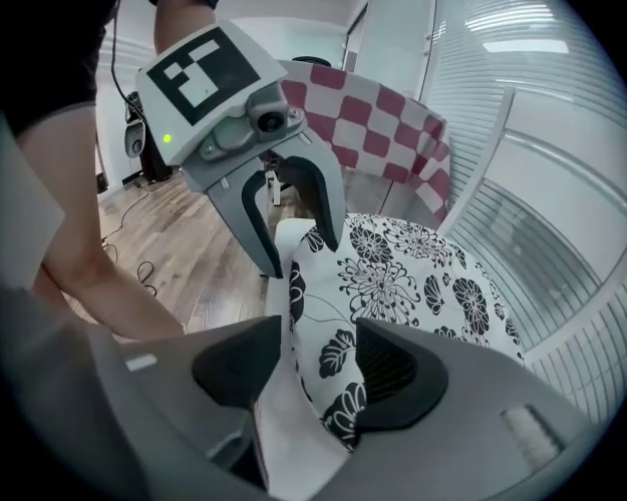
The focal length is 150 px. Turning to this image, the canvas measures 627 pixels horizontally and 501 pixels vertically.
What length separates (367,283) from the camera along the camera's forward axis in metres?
0.164

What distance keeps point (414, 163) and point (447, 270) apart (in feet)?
1.263

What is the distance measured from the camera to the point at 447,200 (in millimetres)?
353

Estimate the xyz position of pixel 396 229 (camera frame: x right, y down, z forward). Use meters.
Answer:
(0.177, -0.043, 0.294)

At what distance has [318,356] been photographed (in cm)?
9.6

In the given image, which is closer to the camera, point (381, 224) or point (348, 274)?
point (348, 274)

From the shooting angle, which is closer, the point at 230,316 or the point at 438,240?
the point at 438,240

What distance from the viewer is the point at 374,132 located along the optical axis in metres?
0.348

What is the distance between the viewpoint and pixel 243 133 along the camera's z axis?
0.096 m

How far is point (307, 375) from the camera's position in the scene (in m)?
0.087

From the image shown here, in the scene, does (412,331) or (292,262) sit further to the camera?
(292,262)

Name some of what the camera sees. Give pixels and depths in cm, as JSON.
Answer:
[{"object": "cushion", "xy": [414, 273], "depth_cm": 20.0}]

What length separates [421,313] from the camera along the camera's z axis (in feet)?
0.514

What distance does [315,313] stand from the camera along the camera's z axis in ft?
0.396

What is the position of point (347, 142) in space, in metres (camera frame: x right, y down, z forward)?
(0.100, -0.313, 0.372)

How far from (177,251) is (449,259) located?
117.5cm

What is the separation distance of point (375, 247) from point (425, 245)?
131 mm

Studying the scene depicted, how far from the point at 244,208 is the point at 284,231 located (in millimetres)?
121
